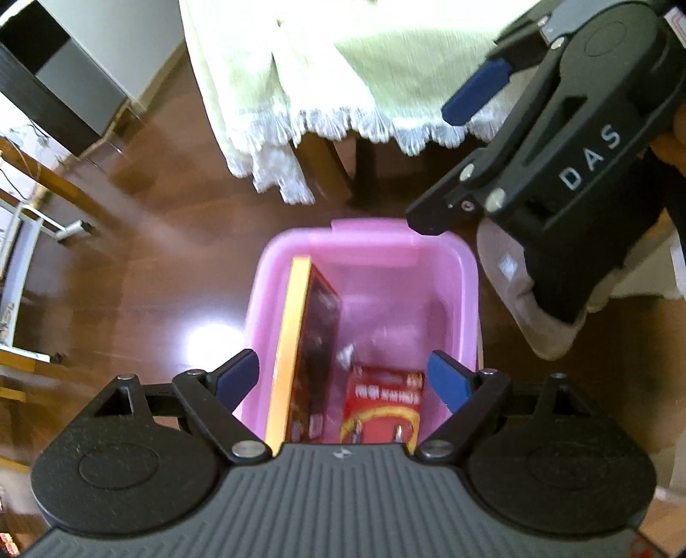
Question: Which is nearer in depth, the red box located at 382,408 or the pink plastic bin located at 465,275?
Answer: the pink plastic bin

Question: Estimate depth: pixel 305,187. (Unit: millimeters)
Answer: 506 millimeters

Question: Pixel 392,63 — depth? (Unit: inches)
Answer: 11.8 inches

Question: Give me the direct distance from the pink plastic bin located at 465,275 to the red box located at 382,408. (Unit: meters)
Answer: 0.172 meters

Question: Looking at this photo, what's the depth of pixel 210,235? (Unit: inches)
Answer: 30.2 inches

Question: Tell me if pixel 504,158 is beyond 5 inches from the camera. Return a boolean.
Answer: false

